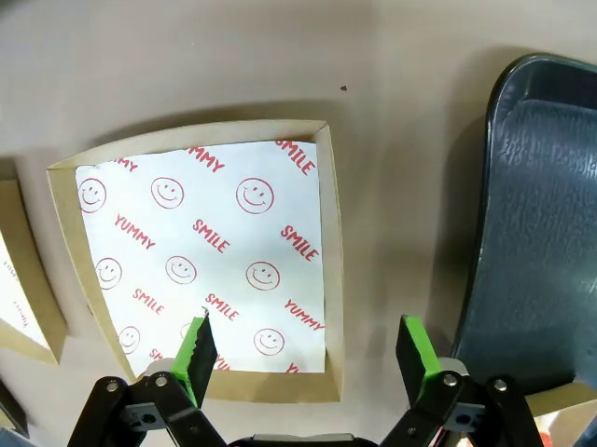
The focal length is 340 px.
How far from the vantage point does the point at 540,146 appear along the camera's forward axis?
0.416 ft

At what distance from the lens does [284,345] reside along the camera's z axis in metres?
0.187

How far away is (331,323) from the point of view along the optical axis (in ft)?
0.567

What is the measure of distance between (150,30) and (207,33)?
29 millimetres

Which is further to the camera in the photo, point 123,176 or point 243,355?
point 243,355

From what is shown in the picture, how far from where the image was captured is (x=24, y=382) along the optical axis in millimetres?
271

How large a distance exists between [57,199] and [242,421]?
203mm

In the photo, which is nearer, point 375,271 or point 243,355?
point 375,271

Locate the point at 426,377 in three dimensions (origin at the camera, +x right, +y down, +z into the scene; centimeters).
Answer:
(4.0, 4.6, 9.5)

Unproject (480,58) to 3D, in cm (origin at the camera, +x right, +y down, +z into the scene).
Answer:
(7.9, -7.5, 11.9)

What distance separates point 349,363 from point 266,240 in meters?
0.095

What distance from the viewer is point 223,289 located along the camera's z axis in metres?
0.176

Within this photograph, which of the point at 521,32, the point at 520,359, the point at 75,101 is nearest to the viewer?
the point at 521,32

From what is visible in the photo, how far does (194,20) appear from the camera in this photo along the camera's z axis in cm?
12.4

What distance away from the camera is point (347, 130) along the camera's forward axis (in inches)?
5.48

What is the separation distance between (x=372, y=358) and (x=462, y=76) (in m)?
0.161

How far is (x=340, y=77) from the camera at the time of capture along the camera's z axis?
0.130m
